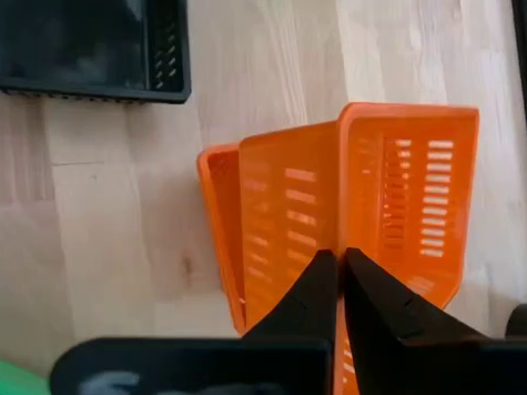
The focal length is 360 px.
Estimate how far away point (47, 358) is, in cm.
21.1
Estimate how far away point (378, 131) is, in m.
0.211
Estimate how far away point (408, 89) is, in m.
0.374
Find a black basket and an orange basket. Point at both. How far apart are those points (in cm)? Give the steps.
Black basket: pixel (69, 49), depth ~ 22.2 cm
Orange basket: pixel (357, 181), depth ~ 20.6 cm
Difference across the image ~ 19.4 cm
Depth difference = 22.2 - 20.6 = 1.6 cm
Straight-line distance = sqrt(difference across the image**2 + depth difference**2) = sqrt(19.4**2 + 1.6**2) = 19.5 cm
